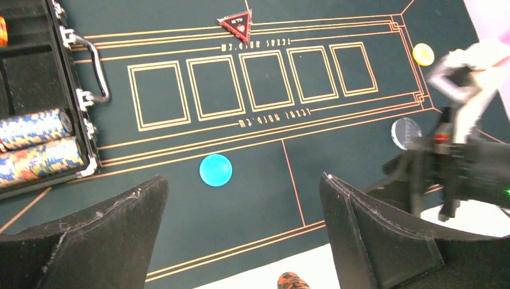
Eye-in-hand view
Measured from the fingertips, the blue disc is 269 mm away.
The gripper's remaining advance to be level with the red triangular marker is 387 mm.
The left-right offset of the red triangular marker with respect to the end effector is 27 mm left.
